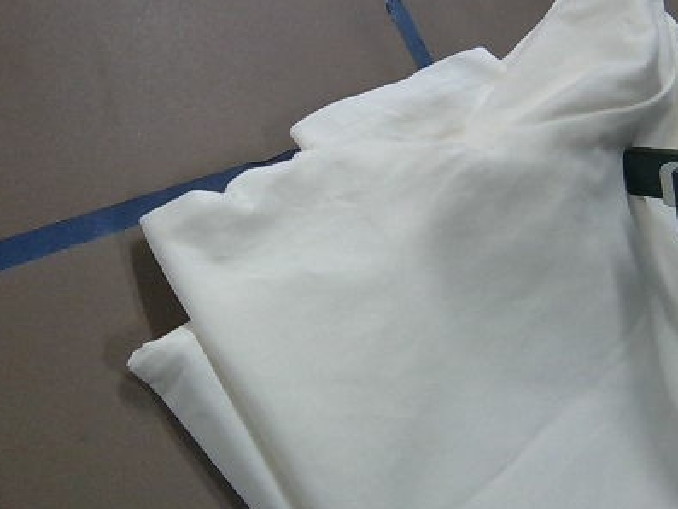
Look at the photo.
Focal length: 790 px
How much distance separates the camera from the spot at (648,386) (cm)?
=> Depth: 33.2 centimetres.
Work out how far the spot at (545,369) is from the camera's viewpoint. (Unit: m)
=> Around 0.316 metres.
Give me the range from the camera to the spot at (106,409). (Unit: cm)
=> Its depth is about 26.8 centimetres.
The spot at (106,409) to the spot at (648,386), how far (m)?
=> That's roughly 0.215 metres.
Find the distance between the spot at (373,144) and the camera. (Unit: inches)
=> Somewhere near 12.3 inches.
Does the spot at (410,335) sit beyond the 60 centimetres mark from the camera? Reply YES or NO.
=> NO
